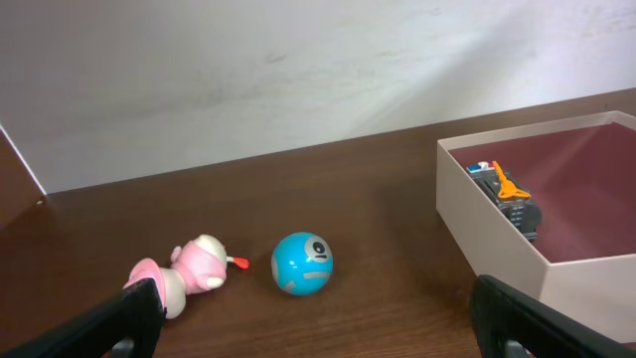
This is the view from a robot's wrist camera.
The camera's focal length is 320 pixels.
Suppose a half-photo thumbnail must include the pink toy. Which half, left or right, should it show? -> Left.
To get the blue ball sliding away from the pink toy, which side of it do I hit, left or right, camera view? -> Left.
